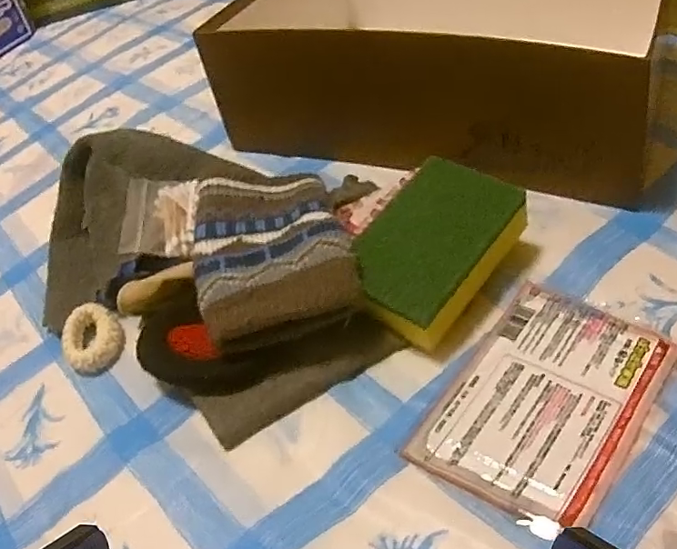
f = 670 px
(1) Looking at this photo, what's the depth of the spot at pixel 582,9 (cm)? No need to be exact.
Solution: 59 cm
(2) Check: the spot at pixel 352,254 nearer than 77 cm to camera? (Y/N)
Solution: Y
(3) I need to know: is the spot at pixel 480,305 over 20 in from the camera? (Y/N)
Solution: N
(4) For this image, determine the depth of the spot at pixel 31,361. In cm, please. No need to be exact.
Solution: 45 cm
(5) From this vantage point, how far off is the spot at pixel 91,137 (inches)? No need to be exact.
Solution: 19 in
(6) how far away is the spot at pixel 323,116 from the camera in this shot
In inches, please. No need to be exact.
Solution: 20 in
